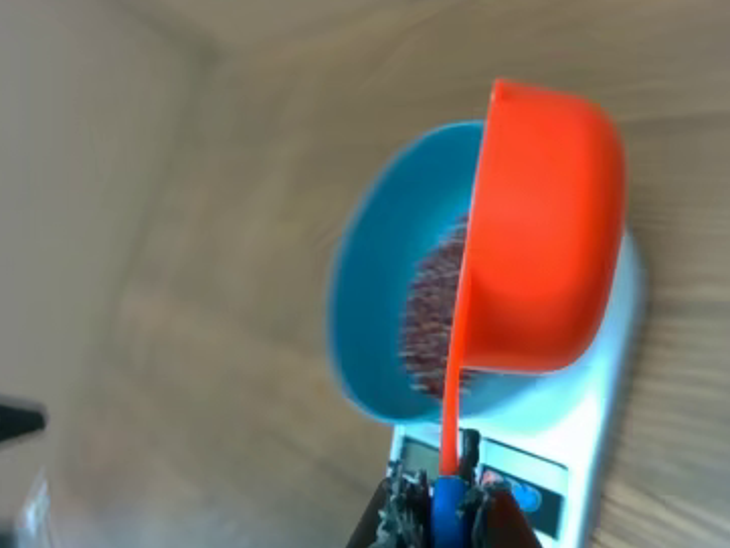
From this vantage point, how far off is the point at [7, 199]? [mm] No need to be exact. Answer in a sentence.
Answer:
Looking through the camera, the point at [7, 199] is about 956 mm away.
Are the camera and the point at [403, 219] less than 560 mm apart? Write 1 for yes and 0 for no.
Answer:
1
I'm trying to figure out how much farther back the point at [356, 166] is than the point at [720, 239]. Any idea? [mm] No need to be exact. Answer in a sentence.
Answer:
The difference in camera distance, the point at [356, 166] minus the point at [720, 239], is 314 mm.
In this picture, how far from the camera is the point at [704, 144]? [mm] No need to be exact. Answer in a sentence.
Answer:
The picture puts the point at [704, 144] at a depth of 352 mm.
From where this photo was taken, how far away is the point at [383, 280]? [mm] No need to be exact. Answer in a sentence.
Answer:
From the viewpoint of this photo, the point at [383, 280] is 429 mm away.
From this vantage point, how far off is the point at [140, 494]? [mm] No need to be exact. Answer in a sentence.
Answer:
As far as I can tell, the point at [140, 494] is 779 mm from the camera.
